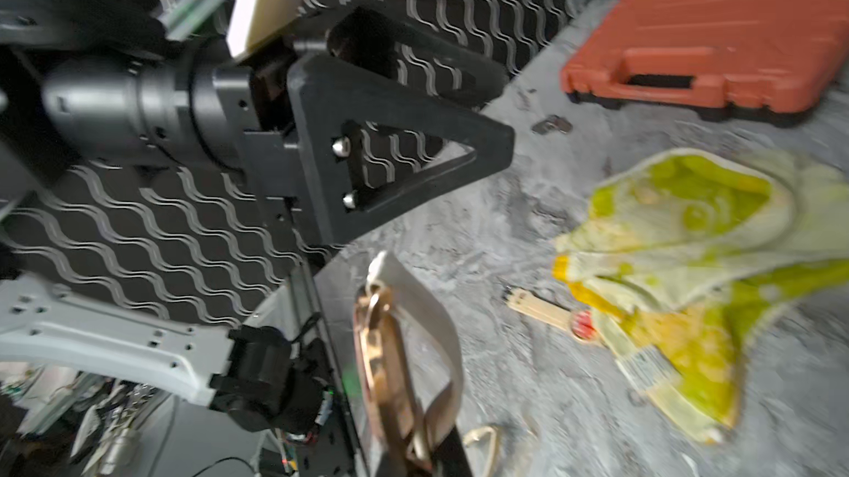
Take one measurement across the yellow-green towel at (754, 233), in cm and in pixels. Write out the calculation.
Real size ~ 22.6 cm
Edges: (613, 351), (833, 168)
Size in the image = sqrt((833 - 613)**2 + (351 - 168)**2) = 286 px
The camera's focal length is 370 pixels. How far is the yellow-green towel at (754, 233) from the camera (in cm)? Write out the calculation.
Distance from the camera = focal length * real size / size in the image = 370 * 22.6 / 286 = 29.2 cm
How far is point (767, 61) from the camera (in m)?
0.343
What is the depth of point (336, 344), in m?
0.542
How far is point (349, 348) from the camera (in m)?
0.524
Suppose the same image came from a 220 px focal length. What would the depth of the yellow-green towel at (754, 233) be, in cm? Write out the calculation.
Distance from the camera = focal length * real size / size in the image = 220 * 22.6 / 286 = 17.4 cm
